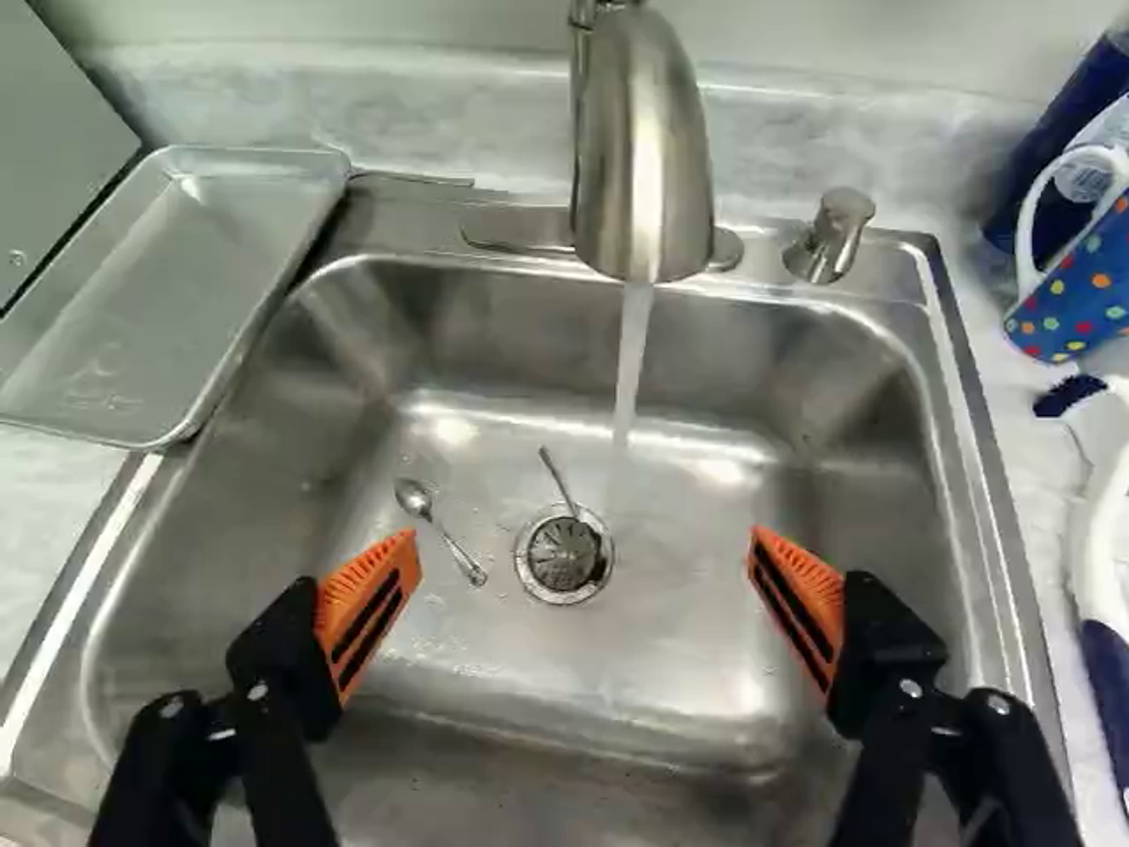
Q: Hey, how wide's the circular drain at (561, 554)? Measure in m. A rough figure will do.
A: 0.11 m
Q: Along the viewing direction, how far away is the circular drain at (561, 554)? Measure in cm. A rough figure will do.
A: 48 cm
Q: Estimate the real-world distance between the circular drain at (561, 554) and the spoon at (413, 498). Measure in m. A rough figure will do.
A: 0.18 m
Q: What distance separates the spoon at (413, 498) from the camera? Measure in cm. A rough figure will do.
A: 49 cm
